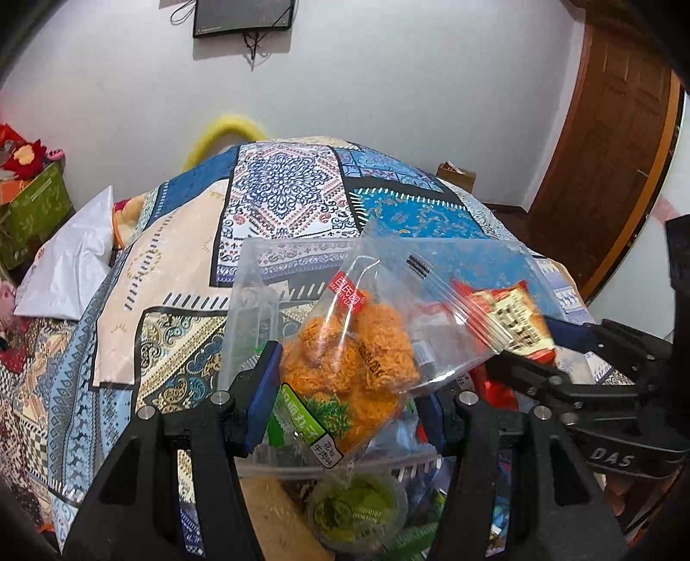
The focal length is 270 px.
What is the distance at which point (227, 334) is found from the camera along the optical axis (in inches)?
5.41

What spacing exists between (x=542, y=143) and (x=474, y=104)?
78.5 cm

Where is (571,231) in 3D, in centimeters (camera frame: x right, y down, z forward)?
(157.3, -32.5, 132.4)

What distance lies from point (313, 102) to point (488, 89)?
99.1cm

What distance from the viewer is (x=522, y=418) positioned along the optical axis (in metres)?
0.06

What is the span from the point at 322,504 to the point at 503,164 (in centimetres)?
196.0

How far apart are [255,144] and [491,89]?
143.9 centimetres

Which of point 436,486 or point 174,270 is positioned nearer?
point 436,486

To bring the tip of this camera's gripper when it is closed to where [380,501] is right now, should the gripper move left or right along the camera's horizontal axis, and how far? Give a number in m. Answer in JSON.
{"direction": "right", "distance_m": 0.020}

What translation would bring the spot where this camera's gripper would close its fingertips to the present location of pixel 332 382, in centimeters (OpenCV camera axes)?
(-0.5, 0.5, -3.5)

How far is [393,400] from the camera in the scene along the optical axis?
0.289 ft

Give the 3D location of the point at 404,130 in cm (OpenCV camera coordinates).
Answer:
(30.1, -75.8, 118.0)

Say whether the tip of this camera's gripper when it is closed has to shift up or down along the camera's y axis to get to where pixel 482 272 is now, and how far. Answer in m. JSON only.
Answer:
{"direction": "up", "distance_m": 0.042}

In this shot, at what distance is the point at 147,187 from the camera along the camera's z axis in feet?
3.21

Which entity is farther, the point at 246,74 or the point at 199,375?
the point at 246,74

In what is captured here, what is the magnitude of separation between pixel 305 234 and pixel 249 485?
0.26 m

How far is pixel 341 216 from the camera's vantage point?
1.079ft

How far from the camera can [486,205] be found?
1707 millimetres

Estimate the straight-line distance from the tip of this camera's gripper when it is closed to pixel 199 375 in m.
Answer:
0.15

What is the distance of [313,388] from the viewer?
9.7 centimetres

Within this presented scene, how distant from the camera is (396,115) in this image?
1113 millimetres

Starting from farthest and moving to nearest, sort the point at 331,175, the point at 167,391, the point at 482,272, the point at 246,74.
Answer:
the point at 246,74, the point at 331,175, the point at 482,272, the point at 167,391

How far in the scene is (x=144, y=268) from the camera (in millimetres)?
248

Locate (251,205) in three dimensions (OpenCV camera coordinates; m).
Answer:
(-0.118, -0.092, 0.310)

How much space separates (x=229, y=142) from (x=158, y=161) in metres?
0.37

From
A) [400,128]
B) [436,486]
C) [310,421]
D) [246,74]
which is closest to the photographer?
[310,421]

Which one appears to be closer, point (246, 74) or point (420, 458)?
point (420, 458)
